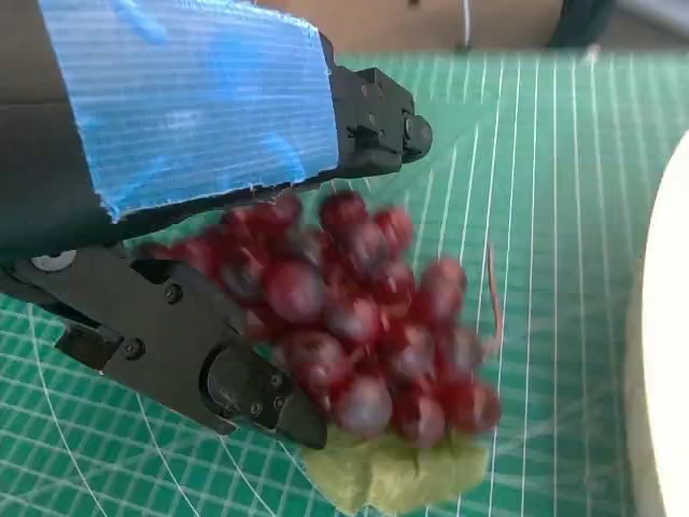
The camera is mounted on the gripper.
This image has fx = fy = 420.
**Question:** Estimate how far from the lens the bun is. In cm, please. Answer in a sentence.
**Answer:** I can't see the bun here.

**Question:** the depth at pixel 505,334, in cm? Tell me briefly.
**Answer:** 16.3 centimeters.

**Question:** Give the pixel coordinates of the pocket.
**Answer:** I can't find the pocket in this picture.

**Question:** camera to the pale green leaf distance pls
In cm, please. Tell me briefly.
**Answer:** Around 12.5 centimeters.

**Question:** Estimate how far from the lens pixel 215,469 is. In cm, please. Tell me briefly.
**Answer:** 15.4 centimeters from the camera.

